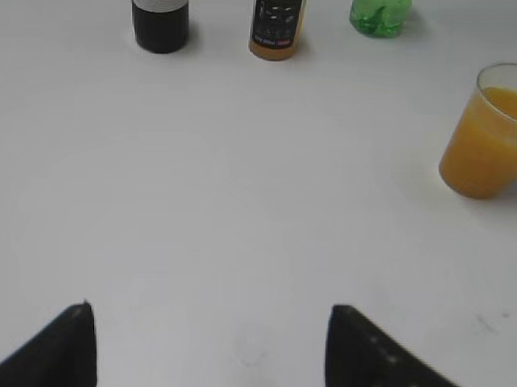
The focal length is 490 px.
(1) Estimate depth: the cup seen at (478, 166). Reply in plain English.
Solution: It's 0.389 m away.
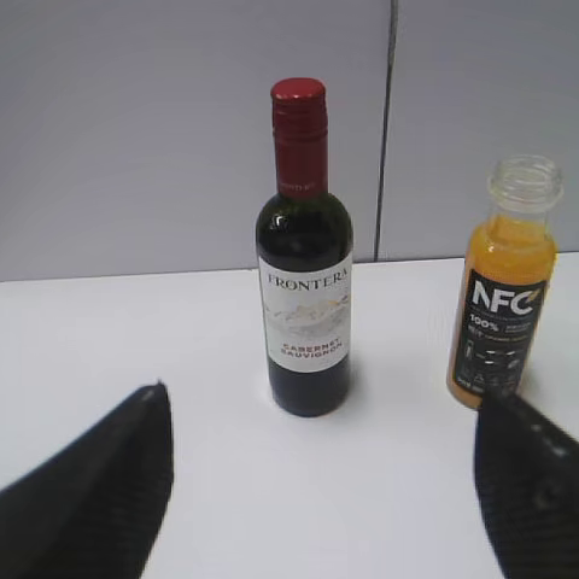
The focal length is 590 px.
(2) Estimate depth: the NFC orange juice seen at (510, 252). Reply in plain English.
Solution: It's 0.358 m away.
